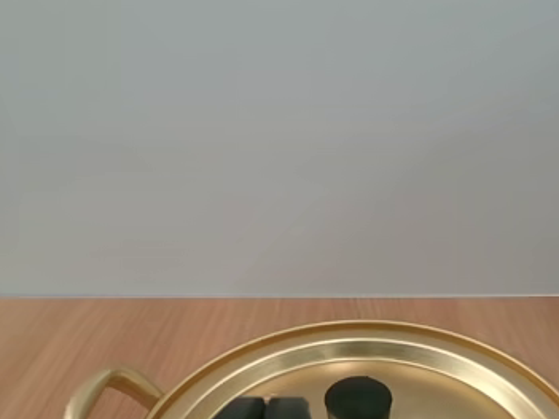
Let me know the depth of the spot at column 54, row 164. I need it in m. 0.424 metres
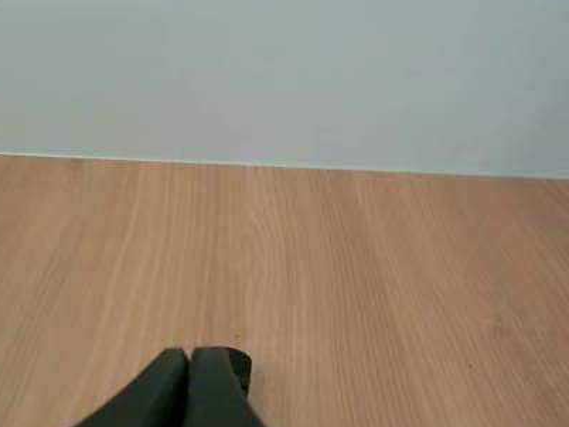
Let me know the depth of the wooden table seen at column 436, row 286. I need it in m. 0.338 metres
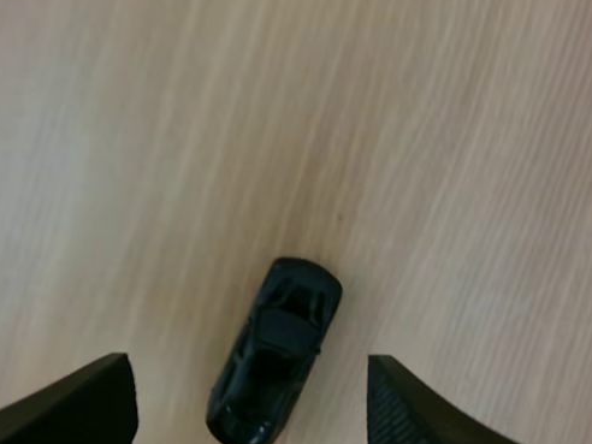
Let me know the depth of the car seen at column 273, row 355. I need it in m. 0.158 metres
